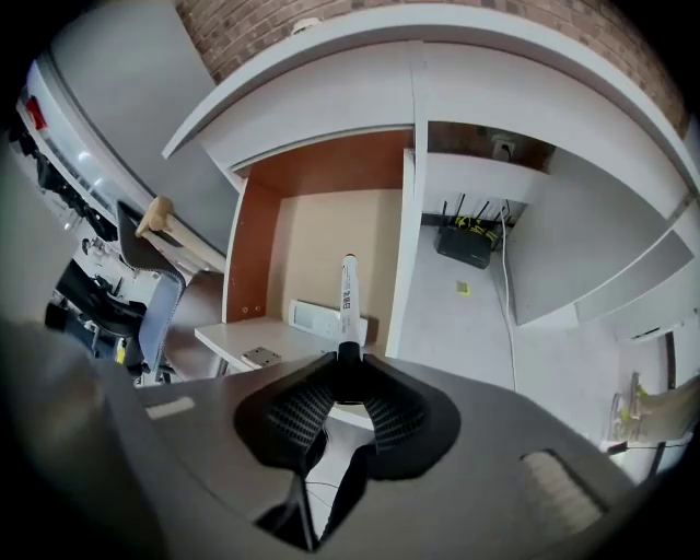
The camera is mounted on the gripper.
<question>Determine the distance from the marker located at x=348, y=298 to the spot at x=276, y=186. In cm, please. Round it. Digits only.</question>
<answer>28</answer>
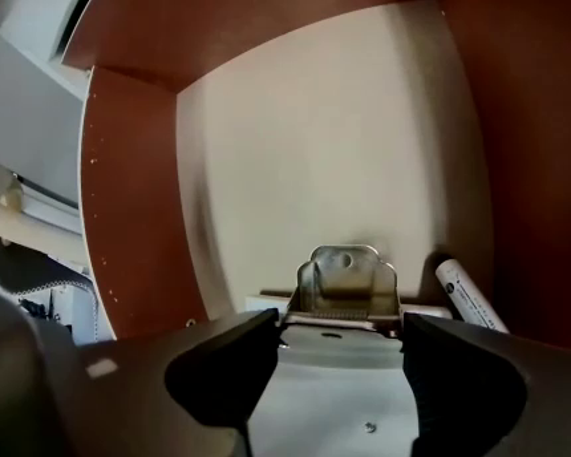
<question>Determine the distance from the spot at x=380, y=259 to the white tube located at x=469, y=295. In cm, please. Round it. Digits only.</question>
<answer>6</answer>
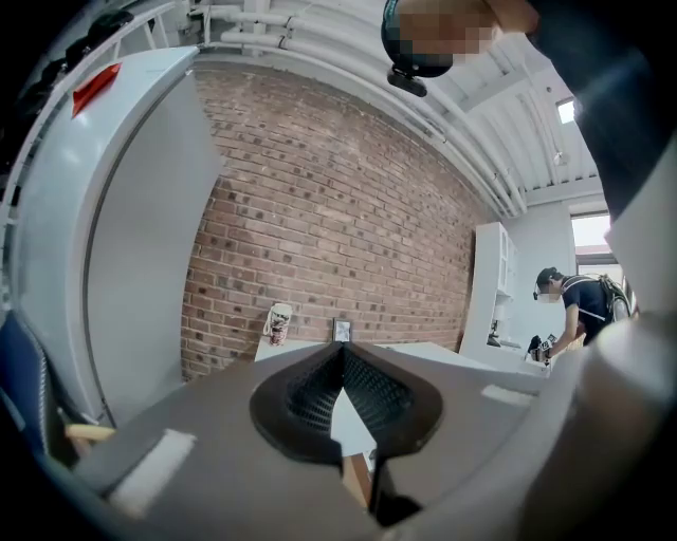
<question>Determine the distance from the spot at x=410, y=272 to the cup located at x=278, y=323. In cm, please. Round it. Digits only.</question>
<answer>86</answer>
